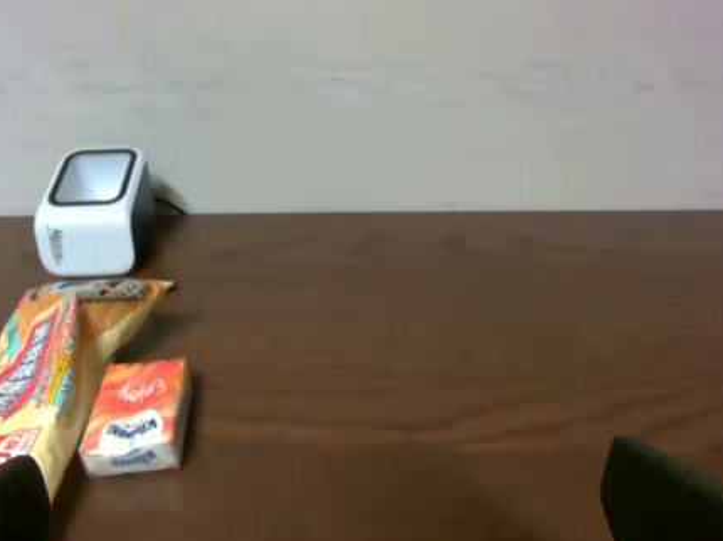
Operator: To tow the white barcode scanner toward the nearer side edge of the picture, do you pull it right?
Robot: no
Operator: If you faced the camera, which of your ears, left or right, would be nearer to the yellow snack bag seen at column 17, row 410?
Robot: right
